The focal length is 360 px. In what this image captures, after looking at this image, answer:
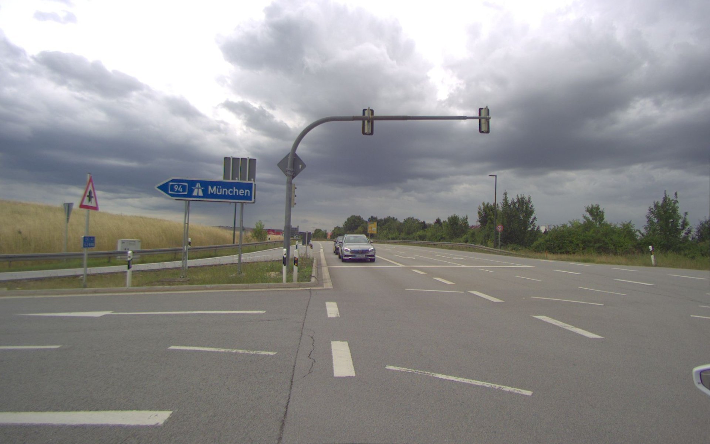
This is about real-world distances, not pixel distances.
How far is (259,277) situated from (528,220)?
34.1 m

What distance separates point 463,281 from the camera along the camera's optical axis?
429 inches

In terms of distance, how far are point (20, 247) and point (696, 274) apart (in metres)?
32.6

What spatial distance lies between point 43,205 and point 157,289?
39.5 m

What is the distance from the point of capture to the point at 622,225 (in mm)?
30315

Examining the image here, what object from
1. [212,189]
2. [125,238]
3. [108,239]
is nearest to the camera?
[212,189]

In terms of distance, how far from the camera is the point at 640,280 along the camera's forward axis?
11663mm

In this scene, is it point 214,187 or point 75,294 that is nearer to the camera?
point 75,294

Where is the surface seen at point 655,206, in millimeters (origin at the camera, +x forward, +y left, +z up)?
(28622, -23400, 1388)

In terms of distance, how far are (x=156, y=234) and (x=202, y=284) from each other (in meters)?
23.7

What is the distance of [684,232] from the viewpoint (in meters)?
28.3

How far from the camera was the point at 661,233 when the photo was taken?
2869 cm

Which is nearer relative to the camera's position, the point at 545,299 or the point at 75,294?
the point at 545,299

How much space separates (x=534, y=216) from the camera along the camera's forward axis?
38384mm

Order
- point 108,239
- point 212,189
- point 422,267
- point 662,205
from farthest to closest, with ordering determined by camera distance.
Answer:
point 662,205 > point 108,239 > point 422,267 > point 212,189

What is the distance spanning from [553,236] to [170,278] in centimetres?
3153

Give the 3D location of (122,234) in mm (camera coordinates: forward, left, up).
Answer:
(26915, 17398, -715)

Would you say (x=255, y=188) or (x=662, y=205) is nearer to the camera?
(x=255, y=188)

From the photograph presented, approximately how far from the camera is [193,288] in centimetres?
959

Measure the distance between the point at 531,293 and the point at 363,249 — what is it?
1130cm

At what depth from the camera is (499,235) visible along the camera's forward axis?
40.7 metres

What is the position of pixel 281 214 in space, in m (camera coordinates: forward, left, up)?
(13.66, 2.88, 0.37)

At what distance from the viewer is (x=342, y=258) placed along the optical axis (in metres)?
19.8
